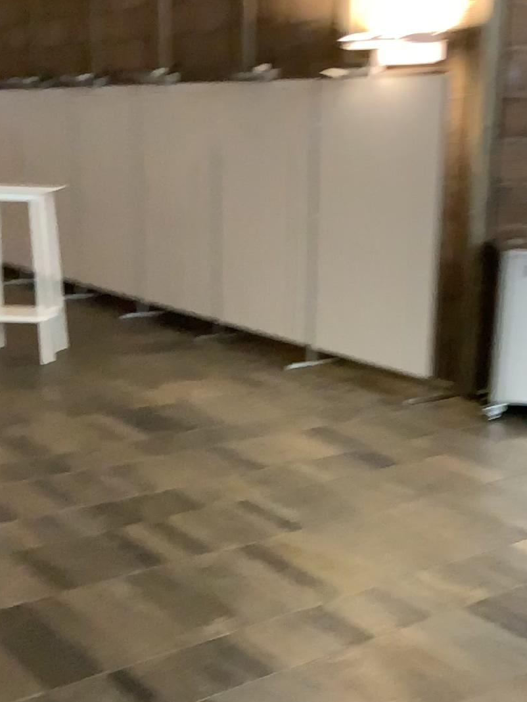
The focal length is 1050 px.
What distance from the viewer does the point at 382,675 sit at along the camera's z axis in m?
3.10

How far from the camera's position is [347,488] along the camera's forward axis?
4.78 meters

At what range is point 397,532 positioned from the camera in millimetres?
4255

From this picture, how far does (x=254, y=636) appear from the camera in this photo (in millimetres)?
3358

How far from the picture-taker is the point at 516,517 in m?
4.43

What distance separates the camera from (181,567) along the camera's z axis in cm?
388

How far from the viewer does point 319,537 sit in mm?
4193
